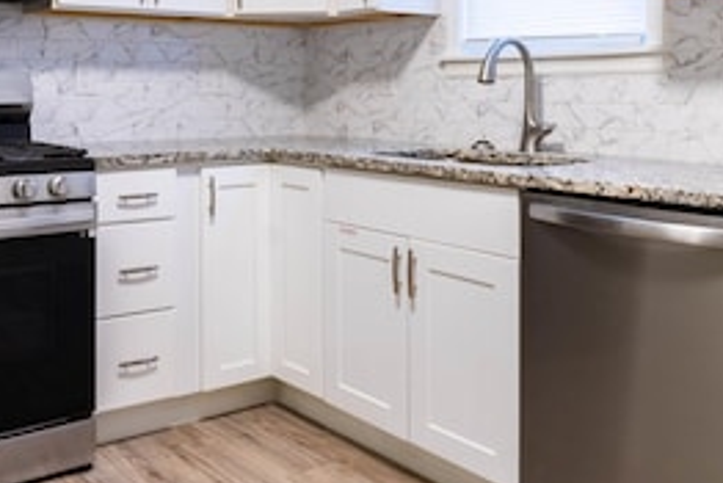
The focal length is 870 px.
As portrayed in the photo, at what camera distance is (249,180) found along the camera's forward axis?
3070mm

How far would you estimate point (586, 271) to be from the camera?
2119 mm

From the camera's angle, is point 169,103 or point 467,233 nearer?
point 467,233

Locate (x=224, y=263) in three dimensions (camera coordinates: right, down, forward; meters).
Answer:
(-0.49, 0.07, 3.05)

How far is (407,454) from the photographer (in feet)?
9.31

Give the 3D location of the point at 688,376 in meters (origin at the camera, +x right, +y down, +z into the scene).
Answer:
(0.67, 0.27, 1.95)

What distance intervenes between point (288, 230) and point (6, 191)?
3.39 feet

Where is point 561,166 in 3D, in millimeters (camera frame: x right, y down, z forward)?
(544, -215, 2511)

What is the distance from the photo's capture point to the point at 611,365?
6.86 ft

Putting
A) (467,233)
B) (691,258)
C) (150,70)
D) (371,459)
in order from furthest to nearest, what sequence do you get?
(150,70) → (371,459) → (467,233) → (691,258)

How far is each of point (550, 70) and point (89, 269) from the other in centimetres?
164

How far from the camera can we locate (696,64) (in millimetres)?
2588

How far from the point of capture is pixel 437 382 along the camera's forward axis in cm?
258

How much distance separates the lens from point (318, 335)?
2997mm

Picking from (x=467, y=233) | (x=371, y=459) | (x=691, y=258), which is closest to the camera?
(x=691, y=258)

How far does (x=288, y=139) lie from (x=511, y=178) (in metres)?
1.72

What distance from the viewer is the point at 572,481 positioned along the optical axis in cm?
221

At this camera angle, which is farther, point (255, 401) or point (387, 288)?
point (255, 401)

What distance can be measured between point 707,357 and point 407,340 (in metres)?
0.95

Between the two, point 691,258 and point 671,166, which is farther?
point 671,166

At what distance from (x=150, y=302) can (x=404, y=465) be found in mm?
970

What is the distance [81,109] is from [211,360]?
43.2 inches

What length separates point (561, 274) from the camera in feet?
7.14
